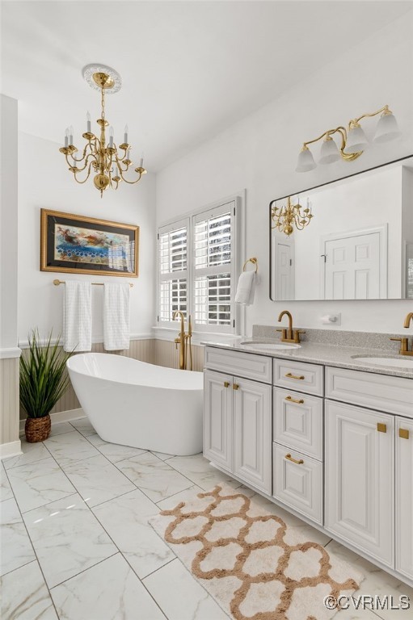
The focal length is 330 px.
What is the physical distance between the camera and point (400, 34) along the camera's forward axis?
1.86 meters

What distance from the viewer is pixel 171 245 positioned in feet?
12.3

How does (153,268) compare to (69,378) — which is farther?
(153,268)

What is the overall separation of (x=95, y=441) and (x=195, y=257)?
1940 millimetres

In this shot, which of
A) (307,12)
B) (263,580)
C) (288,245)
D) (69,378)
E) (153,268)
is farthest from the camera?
(153,268)

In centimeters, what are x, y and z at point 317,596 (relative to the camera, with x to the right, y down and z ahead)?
(44, 115, 133)

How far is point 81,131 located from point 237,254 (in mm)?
1871

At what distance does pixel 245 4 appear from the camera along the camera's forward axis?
1.79 meters

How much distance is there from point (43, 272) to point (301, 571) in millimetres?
3064

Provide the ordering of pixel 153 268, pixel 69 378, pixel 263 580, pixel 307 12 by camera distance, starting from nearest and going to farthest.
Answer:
1. pixel 263 580
2. pixel 307 12
3. pixel 69 378
4. pixel 153 268

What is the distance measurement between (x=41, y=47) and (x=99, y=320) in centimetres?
232

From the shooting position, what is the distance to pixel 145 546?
159cm

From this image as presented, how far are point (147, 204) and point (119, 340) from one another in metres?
1.64

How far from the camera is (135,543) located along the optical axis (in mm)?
1611

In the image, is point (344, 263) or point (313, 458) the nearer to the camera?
point (313, 458)

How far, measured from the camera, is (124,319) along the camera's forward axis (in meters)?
3.63

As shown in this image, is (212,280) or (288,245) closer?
(288,245)

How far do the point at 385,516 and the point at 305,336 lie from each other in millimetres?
1147

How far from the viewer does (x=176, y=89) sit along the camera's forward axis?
2459 millimetres

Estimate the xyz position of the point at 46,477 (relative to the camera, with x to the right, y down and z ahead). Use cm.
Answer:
(-108, 113, 223)

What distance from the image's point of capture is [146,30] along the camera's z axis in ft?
6.39

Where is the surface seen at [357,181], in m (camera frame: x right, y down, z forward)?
(0.92, -0.79, 2.02)

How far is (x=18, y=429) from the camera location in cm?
277
